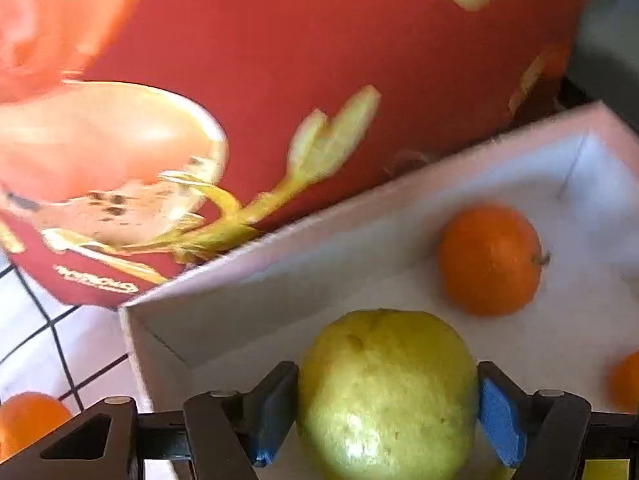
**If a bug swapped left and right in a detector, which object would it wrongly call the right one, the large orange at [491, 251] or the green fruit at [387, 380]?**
the green fruit

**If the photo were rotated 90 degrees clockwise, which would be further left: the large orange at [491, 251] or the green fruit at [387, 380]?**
the green fruit

